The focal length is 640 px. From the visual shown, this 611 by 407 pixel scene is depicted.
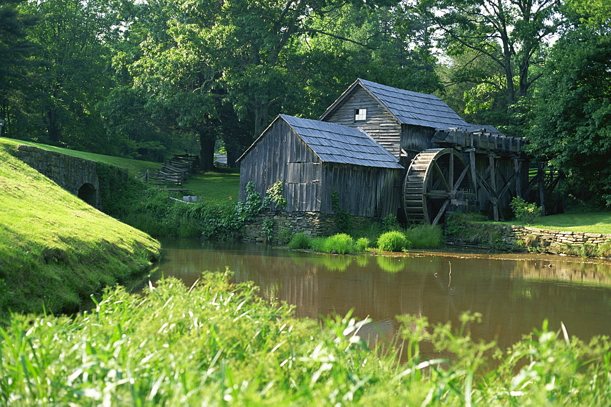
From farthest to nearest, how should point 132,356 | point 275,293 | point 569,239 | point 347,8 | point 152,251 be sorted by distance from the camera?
1. point 347,8
2. point 569,239
3. point 152,251
4. point 275,293
5. point 132,356

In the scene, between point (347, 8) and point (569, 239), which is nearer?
point (569, 239)

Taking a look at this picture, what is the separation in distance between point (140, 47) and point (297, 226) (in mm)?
19917

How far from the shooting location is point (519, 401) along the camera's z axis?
429 centimetres

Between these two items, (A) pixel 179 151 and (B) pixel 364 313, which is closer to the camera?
(B) pixel 364 313

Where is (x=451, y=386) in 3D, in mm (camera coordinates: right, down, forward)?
(944, 1183, 4121)

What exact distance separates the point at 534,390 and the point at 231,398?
197 cm

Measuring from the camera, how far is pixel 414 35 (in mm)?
43969

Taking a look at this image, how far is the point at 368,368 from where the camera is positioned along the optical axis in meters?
4.88

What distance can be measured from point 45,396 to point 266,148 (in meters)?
22.1

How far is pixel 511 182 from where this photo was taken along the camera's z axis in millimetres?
30562

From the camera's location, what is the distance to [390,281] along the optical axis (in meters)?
13.4

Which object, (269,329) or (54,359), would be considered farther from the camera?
(269,329)

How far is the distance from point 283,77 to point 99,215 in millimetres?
18388

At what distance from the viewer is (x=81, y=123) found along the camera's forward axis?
45.9 meters

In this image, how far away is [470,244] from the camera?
24.6m

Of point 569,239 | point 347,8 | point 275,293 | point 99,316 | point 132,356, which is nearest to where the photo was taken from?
point 132,356

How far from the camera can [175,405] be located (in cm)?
341

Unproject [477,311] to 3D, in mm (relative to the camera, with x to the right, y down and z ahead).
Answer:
(2714, 1707, 10078)

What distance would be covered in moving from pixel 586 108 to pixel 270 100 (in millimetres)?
16722

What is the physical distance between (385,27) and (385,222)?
35.9 meters

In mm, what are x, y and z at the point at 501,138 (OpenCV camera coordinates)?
(8733, -2879, 28391)

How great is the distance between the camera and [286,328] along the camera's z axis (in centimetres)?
612
